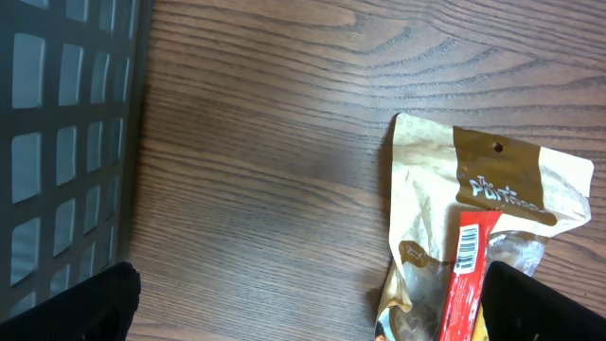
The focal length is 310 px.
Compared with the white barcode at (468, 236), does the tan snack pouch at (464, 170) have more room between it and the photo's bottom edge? yes
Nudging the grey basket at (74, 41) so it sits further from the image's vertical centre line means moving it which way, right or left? left
